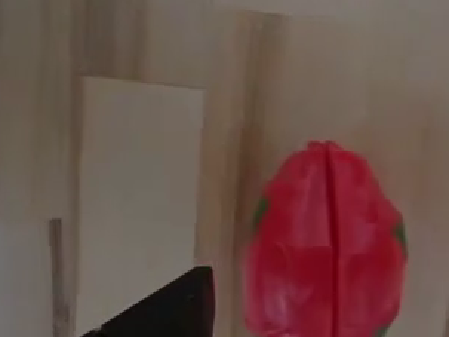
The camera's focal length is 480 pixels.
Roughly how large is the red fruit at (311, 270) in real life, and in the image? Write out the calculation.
Physical size ≈ 5.2 cm
Opposite edges: (251, 332), (386, 196)
Apparent size = sqrt((386 - 251)^2 + (332 - 196)^2) = 192 px
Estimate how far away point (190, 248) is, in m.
0.17
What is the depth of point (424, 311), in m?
0.17
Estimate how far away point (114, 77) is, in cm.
15.7
